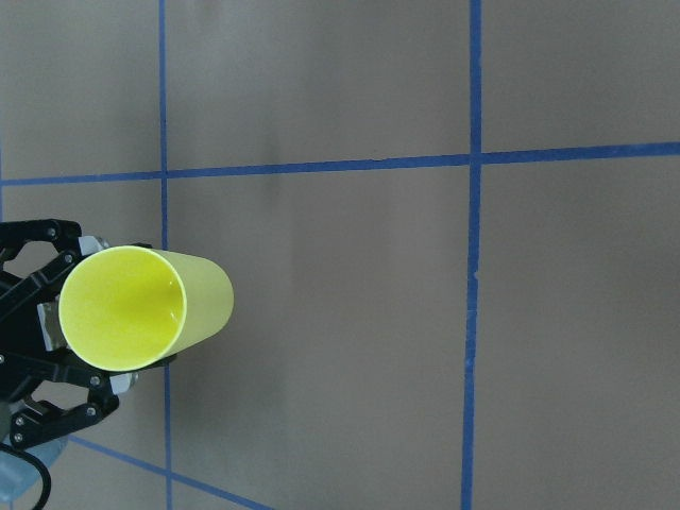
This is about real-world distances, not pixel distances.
How far is the point at (317, 278) from the point at (559, 379)? Tell me briefly.
Answer: Roughly 25.0 centimeters.
Compute the depth of the point at (317, 278) in camera coordinates. Tell me briefly.
Answer: It's about 52.4 centimeters away.
How long would a straight line from the point at (170, 26) to the point at (199, 284) be? Tell me briefly.
Answer: About 45.5 centimeters, straight-line.
Work out which of the point at (476, 20) and the point at (102, 115) is closer to the camera. Tell me briefly.
Answer: The point at (476, 20).
How much distance lies between the point at (102, 115) and the point at (476, 20), point to point? Tell me briefly.
Answer: The distance is about 51.5 centimeters.
For this photo, is the point at (596, 432) or the point at (199, 284) closer to the camera? Tell me briefly.
Answer: The point at (199, 284) is in front.
